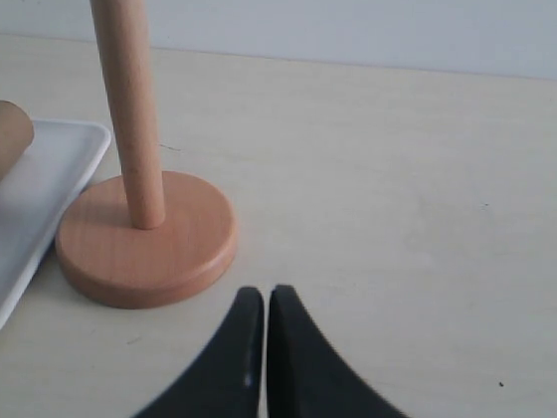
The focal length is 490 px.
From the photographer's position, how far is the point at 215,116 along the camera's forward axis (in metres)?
0.519

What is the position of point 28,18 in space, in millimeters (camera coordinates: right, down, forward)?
(-328, -250, 635)

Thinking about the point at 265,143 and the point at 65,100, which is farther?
the point at 65,100

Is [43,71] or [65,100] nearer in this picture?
[65,100]

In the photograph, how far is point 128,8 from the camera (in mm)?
240

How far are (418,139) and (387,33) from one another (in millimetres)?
182

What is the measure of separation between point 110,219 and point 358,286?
18.3 cm

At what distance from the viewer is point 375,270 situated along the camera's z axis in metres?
0.360

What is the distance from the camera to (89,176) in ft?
1.349

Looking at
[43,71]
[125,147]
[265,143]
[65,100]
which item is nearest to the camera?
[125,147]

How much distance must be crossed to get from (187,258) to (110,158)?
164 millimetres

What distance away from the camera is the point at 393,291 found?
0.346 metres

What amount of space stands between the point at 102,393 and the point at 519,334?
25.8cm

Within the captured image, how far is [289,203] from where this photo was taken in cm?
41.4

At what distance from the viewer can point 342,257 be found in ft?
1.211

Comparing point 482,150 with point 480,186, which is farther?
point 482,150

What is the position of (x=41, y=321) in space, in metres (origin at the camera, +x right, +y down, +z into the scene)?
(-0.148, 0.070, 0.310)

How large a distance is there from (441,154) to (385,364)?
0.254 meters

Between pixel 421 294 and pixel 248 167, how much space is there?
0.191m

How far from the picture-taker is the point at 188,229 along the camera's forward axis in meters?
0.351

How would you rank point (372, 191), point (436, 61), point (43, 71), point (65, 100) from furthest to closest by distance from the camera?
1. point (436, 61)
2. point (43, 71)
3. point (65, 100)
4. point (372, 191)

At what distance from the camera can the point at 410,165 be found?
0.468 m

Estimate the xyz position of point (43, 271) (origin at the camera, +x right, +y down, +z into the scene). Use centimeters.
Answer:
(-16.3, 4.3, 34.1)
